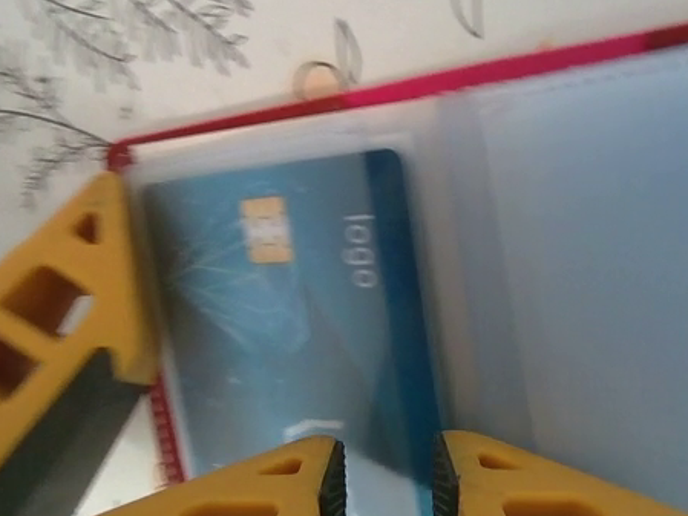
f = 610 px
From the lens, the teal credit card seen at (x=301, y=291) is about 4 in away.
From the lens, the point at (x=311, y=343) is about 4 in away.
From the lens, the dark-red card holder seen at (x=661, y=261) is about 3 in away.
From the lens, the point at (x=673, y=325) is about 3 in away.
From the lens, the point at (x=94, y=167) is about 5 in away.
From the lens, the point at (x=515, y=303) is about 3 in away.
